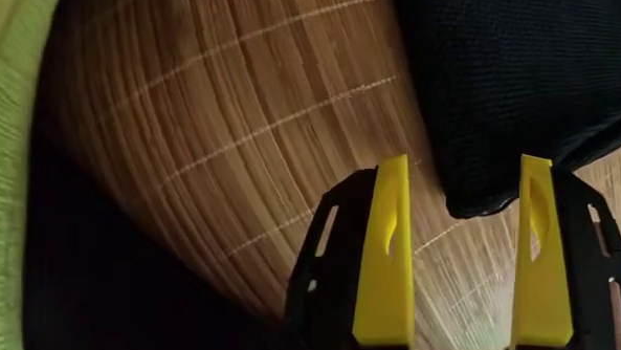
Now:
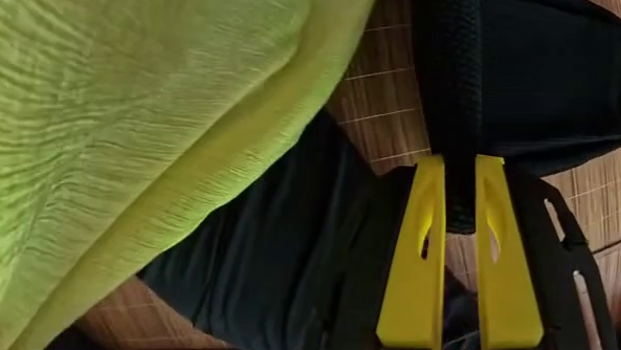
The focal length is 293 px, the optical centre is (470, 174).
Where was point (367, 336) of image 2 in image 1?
on the gripper
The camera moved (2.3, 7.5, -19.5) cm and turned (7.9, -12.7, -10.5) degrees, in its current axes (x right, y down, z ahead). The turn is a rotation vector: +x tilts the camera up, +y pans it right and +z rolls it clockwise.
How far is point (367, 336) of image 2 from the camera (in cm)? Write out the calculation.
Match in image 1: it moves with the camera, so can't triangulate
Depth by eye ≈ 6.0 cm
